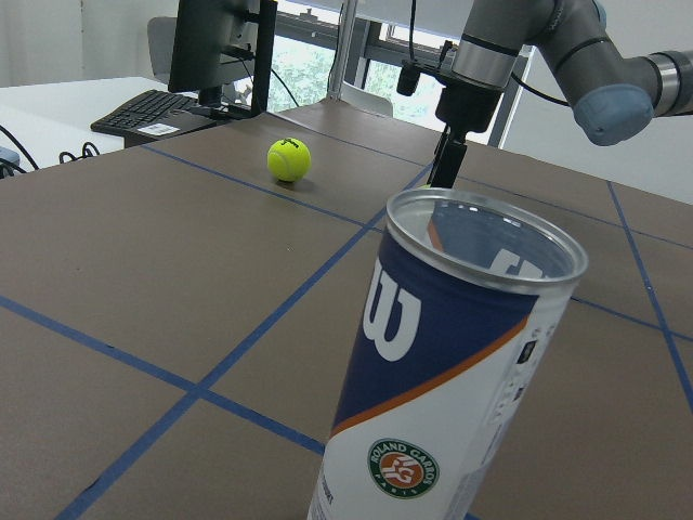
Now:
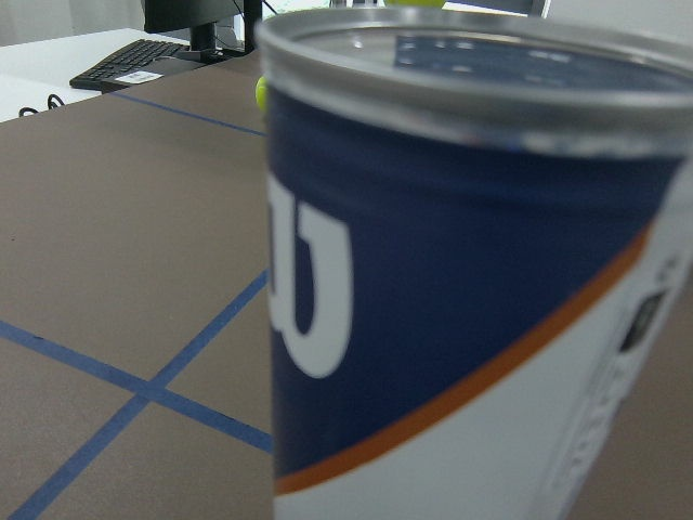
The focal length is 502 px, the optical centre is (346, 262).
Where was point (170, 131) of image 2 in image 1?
[195, 184]
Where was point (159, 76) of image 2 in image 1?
[176, 129]
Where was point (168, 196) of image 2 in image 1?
[198, 241]
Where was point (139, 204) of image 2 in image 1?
[175, 246]
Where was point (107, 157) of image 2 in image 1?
[145, 204]
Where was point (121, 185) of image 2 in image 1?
[159, 229]
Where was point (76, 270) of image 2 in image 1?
[131, 296]
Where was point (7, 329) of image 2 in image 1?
[84, 338]
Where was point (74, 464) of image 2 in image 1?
[148, 437]
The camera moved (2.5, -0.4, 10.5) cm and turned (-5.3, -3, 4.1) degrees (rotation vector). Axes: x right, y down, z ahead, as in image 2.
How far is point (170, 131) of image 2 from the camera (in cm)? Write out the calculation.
In image 1: (195, 184)
Lens distortion: small
Without the rotation = (195, 184) rotated by (5.3, 3, -4.1) degrees = (214, 147)
Parallax in x = 214 - 170 = 44 px
Pixels from centre = 214 - 346 = -132 px
Depth = (focal length * move right - pixels from centre * move ahead) / parallax = (502 * 2.5 - (-132) * 10.5) / 44 = (1255 - (-1386)) / 44 = 2641 / 44 = 60.0 cm
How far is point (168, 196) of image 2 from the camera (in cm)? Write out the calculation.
In image 1: (198, 241)
Lens distortion: small
Without the rotation = (198, 241) rotated by (5.3, 3, -4.1) degrees = (222, 204)
Parallax in x = 222 - 168 = 54 px
Pixels from centre = 222 - 346 = -124 px
Depth = (focal length * move right - pixels from centre * move ahead) / parallax = (502 * 2.5 - (-124) * 10.5) / 54 = (1255 - (-1302)) / 54 = 2557 / 54 = 47.4 cm
